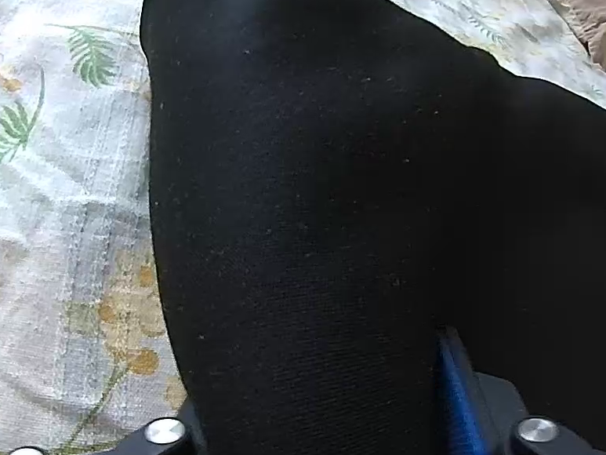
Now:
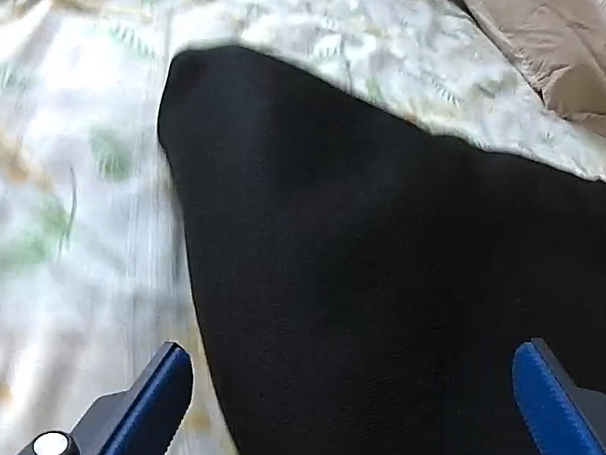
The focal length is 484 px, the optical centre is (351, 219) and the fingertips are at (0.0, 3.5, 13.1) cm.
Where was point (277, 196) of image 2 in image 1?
[264, 84]
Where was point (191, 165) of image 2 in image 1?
[165, 55]
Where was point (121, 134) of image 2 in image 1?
[106, 38]
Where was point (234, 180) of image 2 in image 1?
[212, 64]
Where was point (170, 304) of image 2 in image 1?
[129, 219]
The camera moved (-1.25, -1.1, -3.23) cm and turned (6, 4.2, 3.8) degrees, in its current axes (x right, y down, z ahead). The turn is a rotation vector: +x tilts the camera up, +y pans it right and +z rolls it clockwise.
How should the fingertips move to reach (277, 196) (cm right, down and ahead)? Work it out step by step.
Match in image 1: (264, 84)
Lens distortion: small
With the camera's turn undone = (264, 84) rotated by (-6, -4.2, -3.8) degrees = (222, 143)
Disparity in x = 222 - 277 = -55 px
Pixels from centre = 222 - 351 = -129 px
Depth = (focal length × move right - pixels from centre × move ahead) / disparity = (484 × (-1.25) - (-129) × (-3.23)) / (-55) = (-605 - 416.67) / (-55) = -1021.67 / (-55) = 18.6 cm
Right of the camera = (x - centre x) × depth / focal length = (277 - 351) × 18.6 / 484 = -2.8 cm
Down from the camera = (y - centre y) × depth / focal length = (196 - 219) × 18.6 / 484 = -0.9 cm
Offset = (right, down, depth) - fingertips = (-2.8, -0.9, 18.6) - (0.0, 3.5, 13.1) = (-2.8, -4.4, 5.5) cm
Between the fingers? no
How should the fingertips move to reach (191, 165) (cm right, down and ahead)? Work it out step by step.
Match in image 1: (165, 55)
Lens distortion: too large to triangulate
Estimated depth ≈ 18.5 cm
Right of the camera ≈ -6.4 cm
Down from the camera ≈ -2.1 cm
Offset = (right, down, depth) - fingertips = (-6.4, -2.1, 18.5) - (0.0, 3.5, 13.1) = (-6.4, -5.6, 5.4) cm
Between the fingers? no
